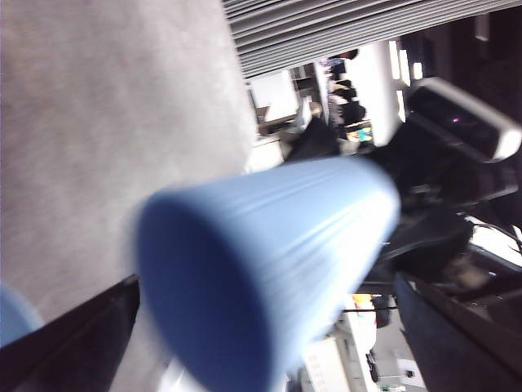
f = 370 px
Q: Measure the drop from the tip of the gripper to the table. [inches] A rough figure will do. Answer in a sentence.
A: The tips are 7 inches up.
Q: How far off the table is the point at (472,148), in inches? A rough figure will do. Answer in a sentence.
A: Its height is 10 inches.
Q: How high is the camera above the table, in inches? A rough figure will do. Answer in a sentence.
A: It's 8 inches up.
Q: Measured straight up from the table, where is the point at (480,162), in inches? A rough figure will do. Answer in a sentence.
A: Its height is 11 inches.
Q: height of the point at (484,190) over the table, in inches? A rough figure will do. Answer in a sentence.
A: It's 11 inches up.
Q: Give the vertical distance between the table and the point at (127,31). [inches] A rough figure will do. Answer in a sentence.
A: It's 0 inches up.
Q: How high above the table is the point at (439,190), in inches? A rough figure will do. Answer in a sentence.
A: Its height is 10 inches.
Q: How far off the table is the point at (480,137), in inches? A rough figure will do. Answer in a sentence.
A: Its height is 11 inches.
